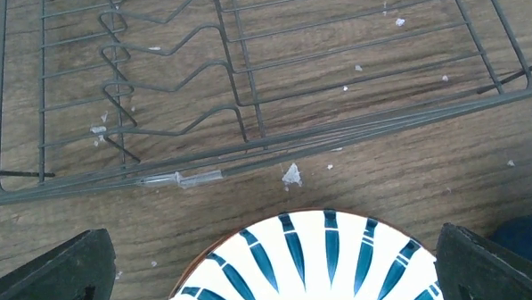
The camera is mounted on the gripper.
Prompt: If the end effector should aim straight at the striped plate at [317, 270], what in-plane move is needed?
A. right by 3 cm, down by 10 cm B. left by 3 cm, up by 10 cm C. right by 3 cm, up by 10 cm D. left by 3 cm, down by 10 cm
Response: A.

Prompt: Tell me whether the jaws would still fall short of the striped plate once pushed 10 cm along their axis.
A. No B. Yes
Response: A.

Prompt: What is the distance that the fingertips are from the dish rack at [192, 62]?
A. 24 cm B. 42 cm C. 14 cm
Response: A.

